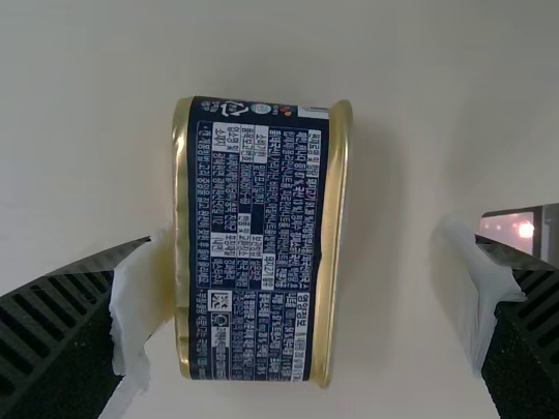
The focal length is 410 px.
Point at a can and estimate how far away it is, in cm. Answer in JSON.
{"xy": [261, 168], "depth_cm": 10.7}
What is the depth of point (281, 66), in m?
0.151
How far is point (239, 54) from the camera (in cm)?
14.7
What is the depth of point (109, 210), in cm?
15.4
